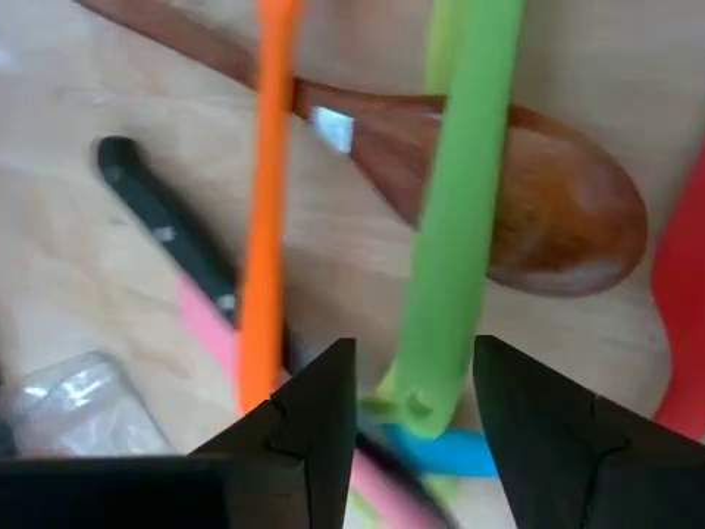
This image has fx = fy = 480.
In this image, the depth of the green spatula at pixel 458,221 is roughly 104 millimeters.
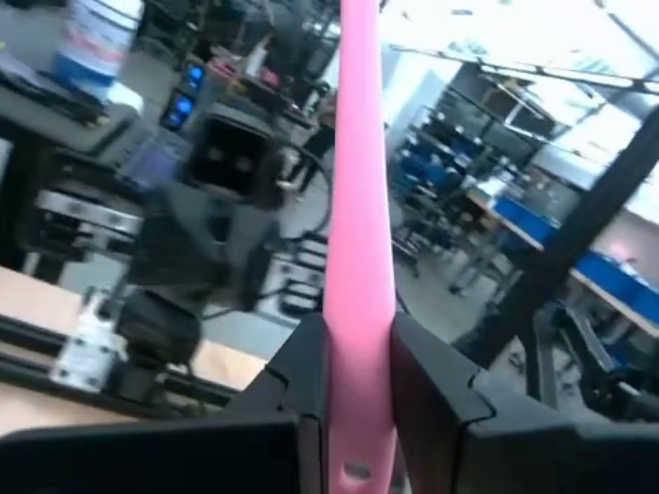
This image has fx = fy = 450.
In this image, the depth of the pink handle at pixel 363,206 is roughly 105 millimeters.
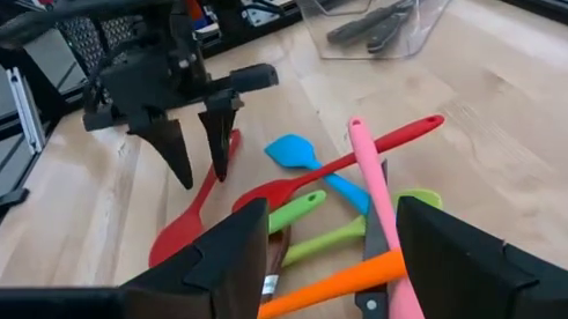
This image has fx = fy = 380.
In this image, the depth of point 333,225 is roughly 308 millimeters.
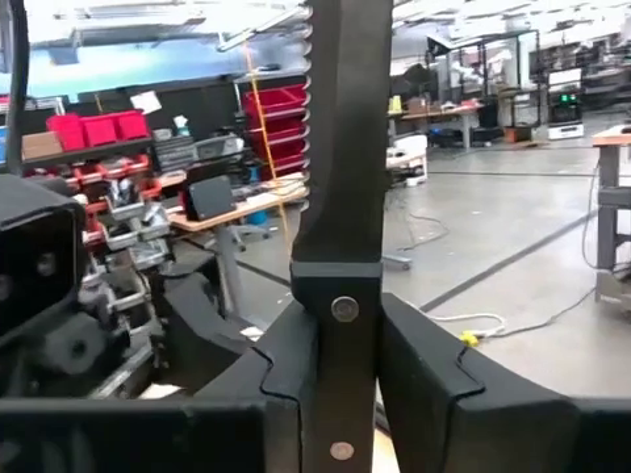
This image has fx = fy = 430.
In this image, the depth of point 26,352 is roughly 145 millimeters.
